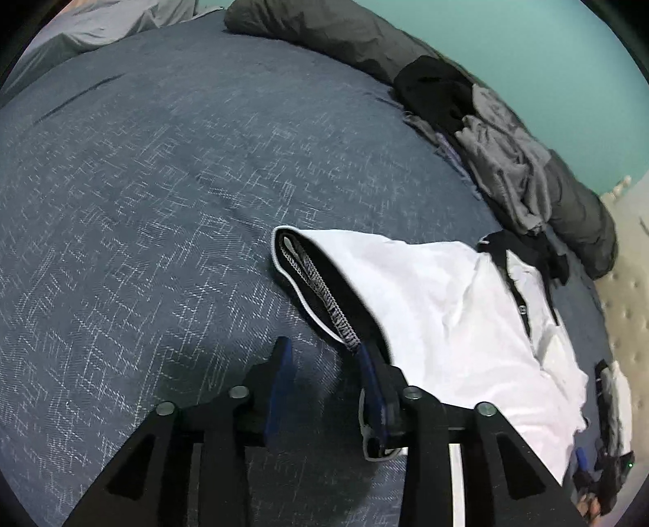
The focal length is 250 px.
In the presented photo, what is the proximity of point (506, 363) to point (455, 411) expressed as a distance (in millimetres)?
183

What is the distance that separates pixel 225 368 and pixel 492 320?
231 mm

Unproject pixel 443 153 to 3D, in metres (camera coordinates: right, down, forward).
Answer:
(0.215, -0.202, 0.390)

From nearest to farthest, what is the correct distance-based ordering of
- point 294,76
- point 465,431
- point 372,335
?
1. point 465,431
2. point 372,335
3. point 294,76

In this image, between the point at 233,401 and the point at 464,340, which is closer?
the point at 233,401

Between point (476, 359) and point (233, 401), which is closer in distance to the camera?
point (233, 401)

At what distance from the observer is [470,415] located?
0.063 meters

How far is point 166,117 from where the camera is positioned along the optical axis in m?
0.182

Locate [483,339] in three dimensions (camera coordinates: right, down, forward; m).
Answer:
(0.142, 0.066, 0.184)

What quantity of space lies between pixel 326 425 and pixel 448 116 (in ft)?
1.971

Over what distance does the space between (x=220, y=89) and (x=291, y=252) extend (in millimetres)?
262

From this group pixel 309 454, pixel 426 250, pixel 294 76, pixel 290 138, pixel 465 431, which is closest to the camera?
pixel 465 431

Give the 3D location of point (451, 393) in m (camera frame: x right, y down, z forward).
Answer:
(0.092, 0.092, 0.147)

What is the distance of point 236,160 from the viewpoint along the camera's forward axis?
186 mm

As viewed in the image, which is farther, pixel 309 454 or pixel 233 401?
pixel 309 454

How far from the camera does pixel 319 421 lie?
112 mm

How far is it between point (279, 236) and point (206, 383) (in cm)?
9.1

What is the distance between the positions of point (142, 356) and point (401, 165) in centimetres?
32.1

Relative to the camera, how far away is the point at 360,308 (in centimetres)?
13.7

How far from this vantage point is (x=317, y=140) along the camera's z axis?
24.8 cm

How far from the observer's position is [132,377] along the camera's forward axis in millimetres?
85

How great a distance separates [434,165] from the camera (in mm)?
345

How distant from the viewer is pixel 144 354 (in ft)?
0.308
